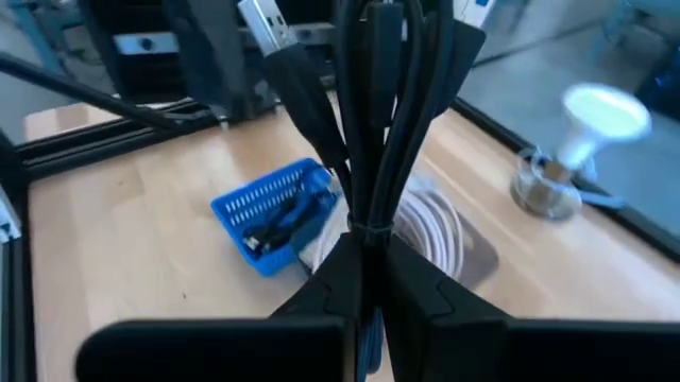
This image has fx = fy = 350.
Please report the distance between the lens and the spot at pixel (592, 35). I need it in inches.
122.0 inches
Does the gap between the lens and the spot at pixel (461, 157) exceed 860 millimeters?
nope
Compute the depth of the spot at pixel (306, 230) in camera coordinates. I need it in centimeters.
43.2 centimeters
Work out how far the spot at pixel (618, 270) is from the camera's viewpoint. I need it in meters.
0.455 meters
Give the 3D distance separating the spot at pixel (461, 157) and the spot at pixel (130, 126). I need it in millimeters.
566 millimeters
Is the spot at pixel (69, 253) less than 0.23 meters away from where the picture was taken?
nope
